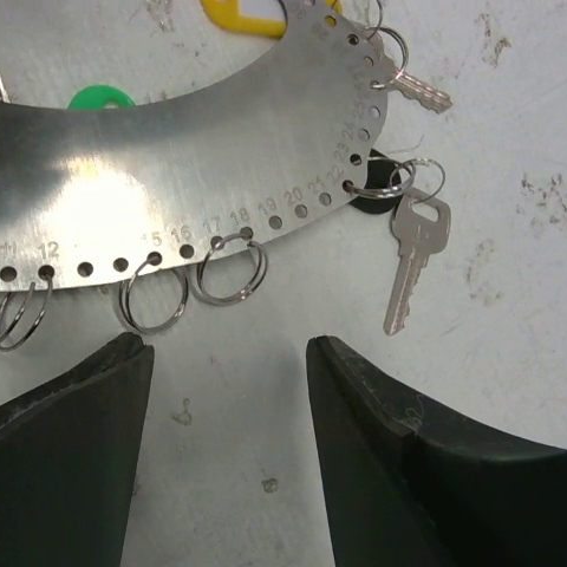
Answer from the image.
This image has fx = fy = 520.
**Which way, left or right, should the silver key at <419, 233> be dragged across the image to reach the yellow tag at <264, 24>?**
Left

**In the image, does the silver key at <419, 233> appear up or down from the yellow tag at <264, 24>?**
Down

